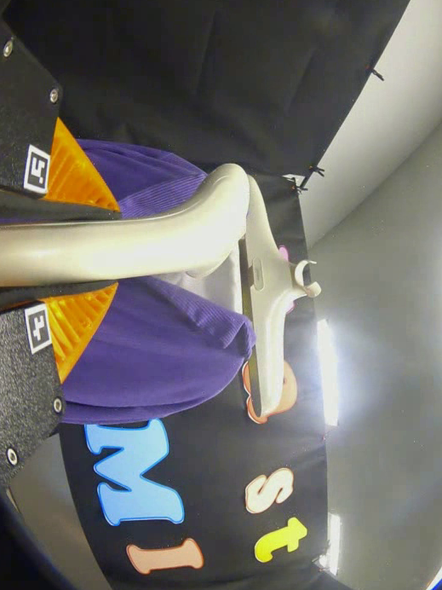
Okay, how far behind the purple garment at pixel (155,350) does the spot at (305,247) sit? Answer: 0.819 metres
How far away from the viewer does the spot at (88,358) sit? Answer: 0.257 metres
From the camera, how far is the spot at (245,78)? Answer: 0.682 metres
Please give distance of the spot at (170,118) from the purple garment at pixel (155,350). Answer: 0.796 metres
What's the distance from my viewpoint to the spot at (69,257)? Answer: 0.099 metres
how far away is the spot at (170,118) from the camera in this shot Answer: 0.765 metres
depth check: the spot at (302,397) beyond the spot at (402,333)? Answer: No
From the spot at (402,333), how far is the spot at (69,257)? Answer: 2.594 metres
